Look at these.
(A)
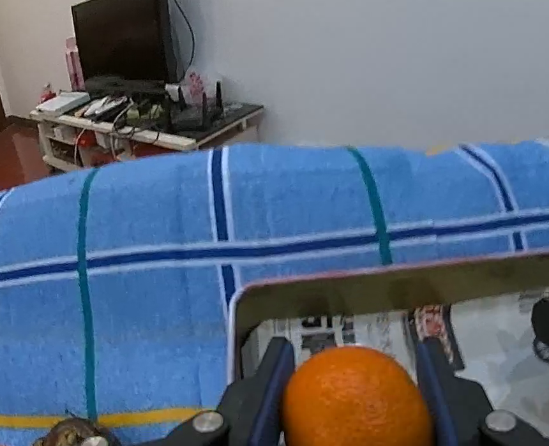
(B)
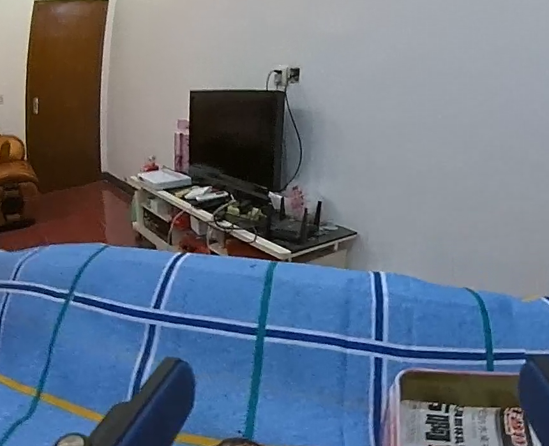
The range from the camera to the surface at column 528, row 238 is 103.5 cm.
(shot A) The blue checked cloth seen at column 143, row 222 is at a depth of 19.5 cm.
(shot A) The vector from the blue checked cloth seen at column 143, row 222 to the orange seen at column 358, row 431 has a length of 15.4 cm.
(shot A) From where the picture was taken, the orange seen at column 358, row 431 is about 7.6 cm away.
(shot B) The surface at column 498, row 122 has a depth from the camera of 105.7 cm.
